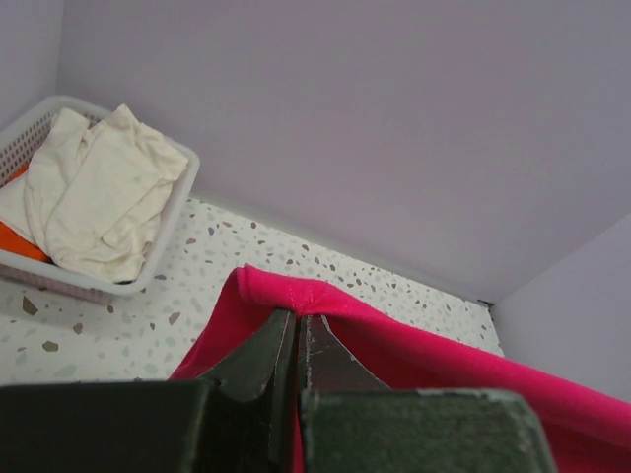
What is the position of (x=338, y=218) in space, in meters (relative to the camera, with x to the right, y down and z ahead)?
(0.039, -0.050, 0.896)

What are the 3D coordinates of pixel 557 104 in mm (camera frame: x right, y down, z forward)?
(437, -250, 704)

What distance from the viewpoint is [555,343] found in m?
0.95

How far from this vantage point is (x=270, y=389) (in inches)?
2.58

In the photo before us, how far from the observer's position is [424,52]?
0.64 meters

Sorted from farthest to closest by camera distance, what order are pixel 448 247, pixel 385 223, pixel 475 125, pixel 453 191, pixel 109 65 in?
1. pixel 448 247
2. pixel 385 223
3. pixel 453 191
4. pixel 475 125
5. pixel 109 65

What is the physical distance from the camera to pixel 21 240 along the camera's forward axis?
1.599 feet

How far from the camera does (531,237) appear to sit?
3.123 ft

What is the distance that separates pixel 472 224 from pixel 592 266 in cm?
32.3

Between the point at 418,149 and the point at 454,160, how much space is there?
82 millimetres

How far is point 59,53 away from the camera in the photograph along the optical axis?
630mm

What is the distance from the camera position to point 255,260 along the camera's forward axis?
782mm

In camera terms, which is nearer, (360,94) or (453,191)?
(360,94)

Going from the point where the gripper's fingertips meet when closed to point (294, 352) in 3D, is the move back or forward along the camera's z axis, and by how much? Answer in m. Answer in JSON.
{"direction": "back", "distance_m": 0.051}

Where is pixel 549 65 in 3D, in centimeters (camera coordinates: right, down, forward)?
(39.3, -30.0, 65.4)

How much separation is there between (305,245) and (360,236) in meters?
0.14

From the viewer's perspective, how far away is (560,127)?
2.420 feet

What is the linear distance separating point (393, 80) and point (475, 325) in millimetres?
683

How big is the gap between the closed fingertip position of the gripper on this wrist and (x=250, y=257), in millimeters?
646

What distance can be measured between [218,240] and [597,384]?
0.87m

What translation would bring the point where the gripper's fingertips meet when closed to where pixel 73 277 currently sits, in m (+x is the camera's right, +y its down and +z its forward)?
(-0.301, 0.023, 0.325)

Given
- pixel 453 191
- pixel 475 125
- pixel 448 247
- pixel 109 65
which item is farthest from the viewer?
pixel 448 247

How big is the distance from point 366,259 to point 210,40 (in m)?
0.58

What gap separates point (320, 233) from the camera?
92.4 centimetres

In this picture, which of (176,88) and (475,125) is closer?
(176,88)

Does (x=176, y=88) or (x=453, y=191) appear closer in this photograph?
(x=176, y=88)

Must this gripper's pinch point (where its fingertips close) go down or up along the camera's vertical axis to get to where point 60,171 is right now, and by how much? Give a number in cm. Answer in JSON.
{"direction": "up", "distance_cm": 12.5}
